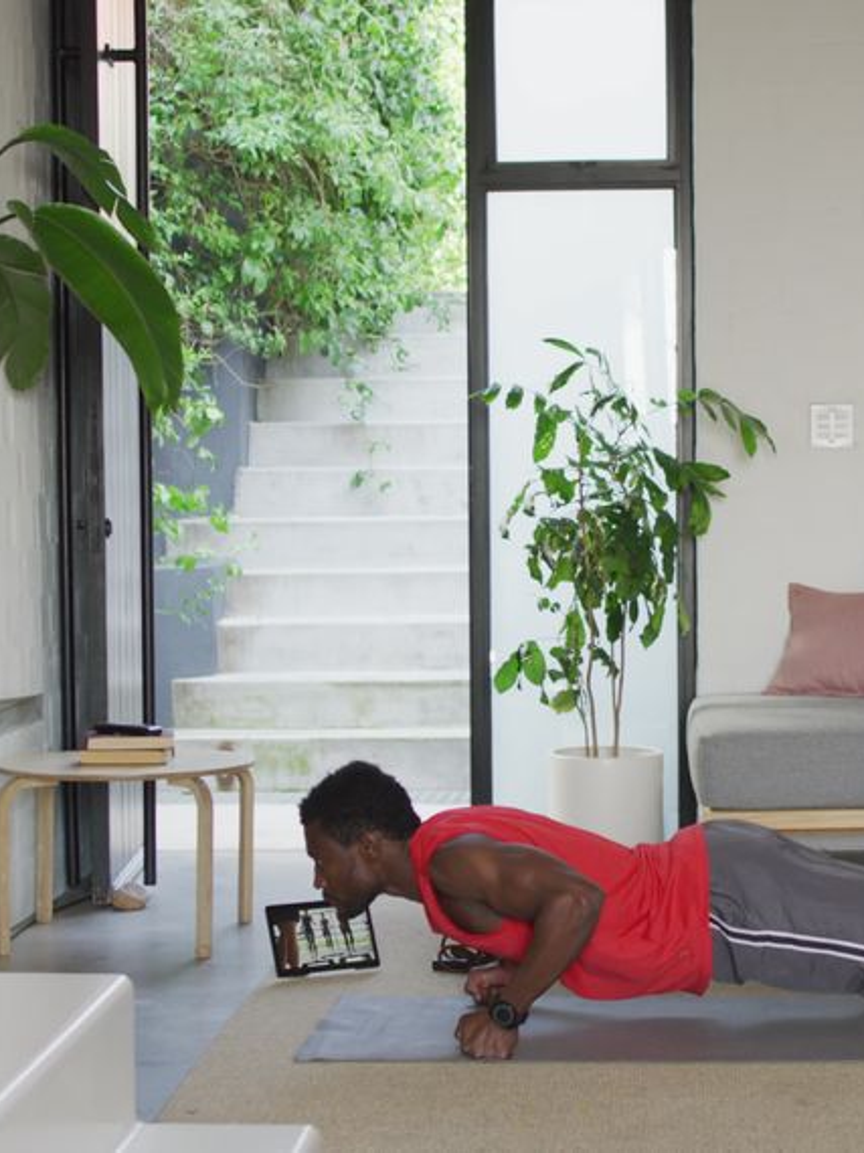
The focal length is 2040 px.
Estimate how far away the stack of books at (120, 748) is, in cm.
489.8
